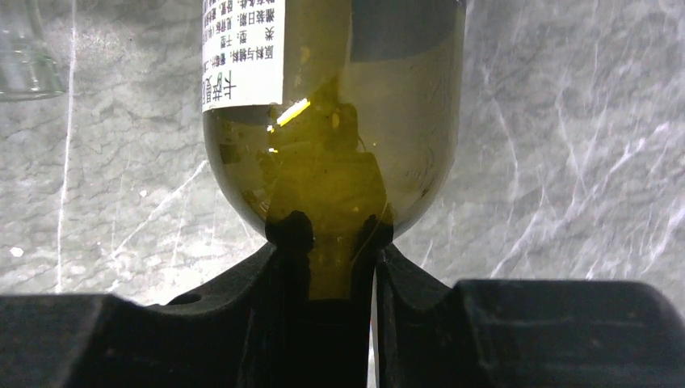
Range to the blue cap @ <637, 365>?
Blue cap not found
is there a white label here
Reply YES or NO.
YES
Camera-to-bottle @ <363, 162> range?
3.1 inches
How far is the point at <279, 17> from where the picture was taken?
2.8 inches
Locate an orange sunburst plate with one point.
Not found
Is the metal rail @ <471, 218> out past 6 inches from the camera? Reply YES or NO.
Not in this picture
Along the viewing direction, how far away is the point at <54, 225>?
8.8 inches
